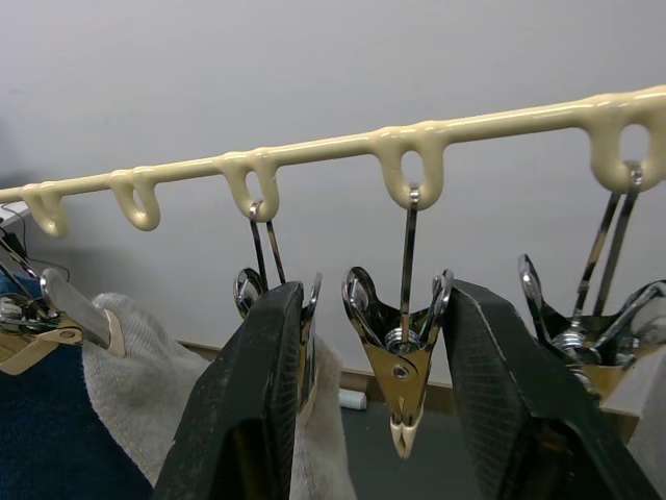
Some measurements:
The distance from the surface at (451, 327) to the empty metal clip at (404, 392) is 3 centimetres.
In camera coordinates, the empty metal clip at (404, 392) has a depth of 12 centimetres.
Looking through the camera, the surface at (508, 316) is about 8 centimetres away.
From where the picture was taken, the surface at (538, 345) is about 7 centimetres away.
The surface at (451, 327) appears at a camera distance of 10 centimetres.
Of the surface at (237, 332) and the surface at (411, 201), the one nearer the lens is the surface at (237, 332).
Along the camera's viewing axis, the surface at (482, 331) is 8 centimetres out.
